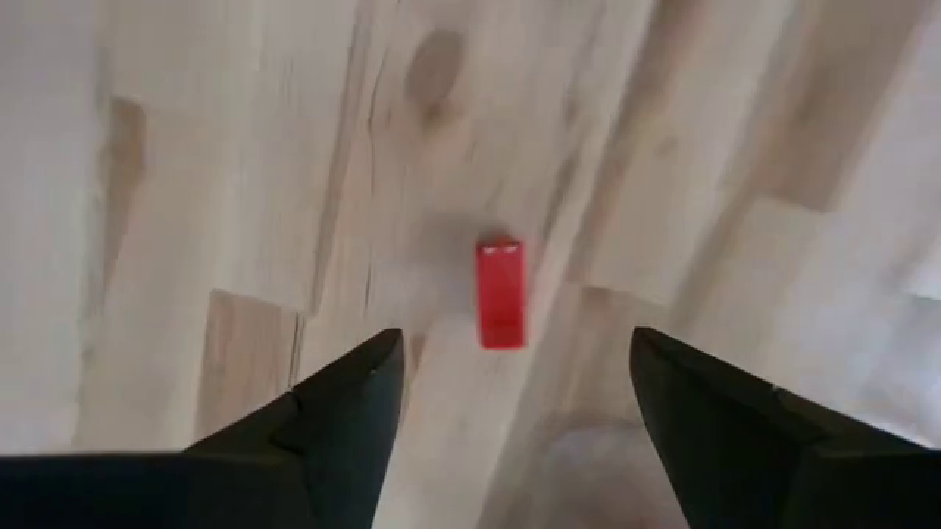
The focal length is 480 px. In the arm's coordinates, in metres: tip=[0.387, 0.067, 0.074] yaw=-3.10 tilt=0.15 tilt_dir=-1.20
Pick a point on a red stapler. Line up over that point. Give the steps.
Red stapler: at (500, 293)
Where the gripper would land: (519, 284)
Gap right in the image ~ -0.006 m
Gap up in the image ~ -0.003 m
Image right, in the arm's axes = (cos(yaw), sin(yaw)) = (cos(-3.10), sin(-3.10)) = (-0.999, -0.042)
Image up, in the arm's axes = (-sin(yaw), cos(yaw)) = (0.042, -0.999)
Move = gap right * image right + gap up * image up = -0.006 * (-0.999, -0.042) + (-0.003) * (0.042, -0.999) = (0.006, 0.003) m
New position = tip + move = (0.387, 0.067) + (0.006, 0.003) = (0.393, 0.070) m
Length of the move = sqrt(0.006**2 + 0.003**2) = 0.007 m
Lined up to begin with (within 0.02 m)? 0.007 < 0.02, so yes
